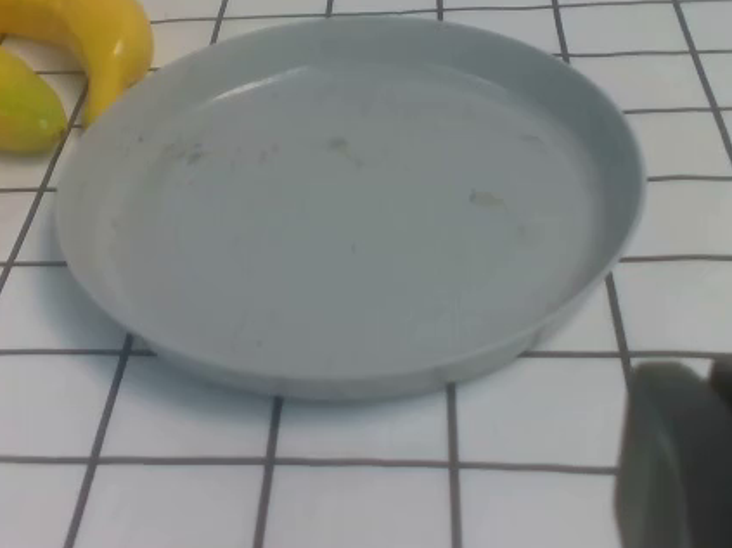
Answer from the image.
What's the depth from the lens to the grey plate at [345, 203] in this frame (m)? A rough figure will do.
About 0.36 metres.
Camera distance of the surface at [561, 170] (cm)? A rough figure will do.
About 36 centimetres.
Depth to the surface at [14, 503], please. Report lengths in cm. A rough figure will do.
About 27 centimetres.
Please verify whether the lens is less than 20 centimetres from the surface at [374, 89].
No.
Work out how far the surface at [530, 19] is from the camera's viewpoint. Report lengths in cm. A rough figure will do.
About 44 centimetres.
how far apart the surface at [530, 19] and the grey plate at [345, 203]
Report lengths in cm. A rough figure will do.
About 14 centimetres.
